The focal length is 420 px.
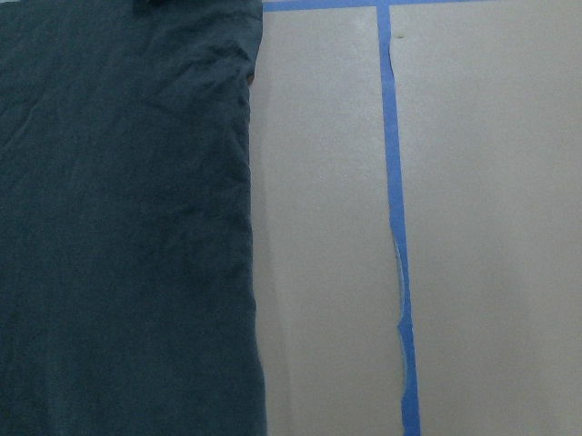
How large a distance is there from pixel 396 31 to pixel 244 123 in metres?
0.141

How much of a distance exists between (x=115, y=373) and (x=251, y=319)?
89 millimetres

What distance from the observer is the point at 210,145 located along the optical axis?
0.302 m

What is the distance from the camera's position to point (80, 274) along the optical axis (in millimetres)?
278

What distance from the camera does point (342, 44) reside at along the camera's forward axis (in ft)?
1.073

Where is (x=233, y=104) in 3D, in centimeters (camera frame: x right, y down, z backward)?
(-4.3, -8.2, -31.0)

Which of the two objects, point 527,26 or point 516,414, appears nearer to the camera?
point 516,414

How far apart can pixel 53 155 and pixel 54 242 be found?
2.70 inches

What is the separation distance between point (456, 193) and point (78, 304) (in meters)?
0.257

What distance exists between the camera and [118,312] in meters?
0.267

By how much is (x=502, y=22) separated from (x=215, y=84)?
0.739 ft

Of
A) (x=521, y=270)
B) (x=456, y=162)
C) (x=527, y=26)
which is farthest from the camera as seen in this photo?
(x=527, y=26)

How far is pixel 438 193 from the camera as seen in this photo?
281mm

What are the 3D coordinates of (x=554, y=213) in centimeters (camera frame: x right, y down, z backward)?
(16.9, -0.2, -27.1)

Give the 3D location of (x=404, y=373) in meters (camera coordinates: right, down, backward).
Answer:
(0.065, 0.092, -0.246)

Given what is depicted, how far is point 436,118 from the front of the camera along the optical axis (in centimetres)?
29.9

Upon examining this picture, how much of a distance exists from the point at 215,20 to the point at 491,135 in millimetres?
230

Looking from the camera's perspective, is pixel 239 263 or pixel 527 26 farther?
pixel 527 26

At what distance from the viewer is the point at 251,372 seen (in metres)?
0.245

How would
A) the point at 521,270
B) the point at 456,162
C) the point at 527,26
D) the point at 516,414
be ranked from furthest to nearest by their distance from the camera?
1. the point at 527,26
2. the point at 456,162
3. the point at 521,270
4. the point at 516,414

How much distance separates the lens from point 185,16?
0.344 m

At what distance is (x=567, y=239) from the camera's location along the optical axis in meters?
0.265

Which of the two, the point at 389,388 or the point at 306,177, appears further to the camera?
the point at 306,177
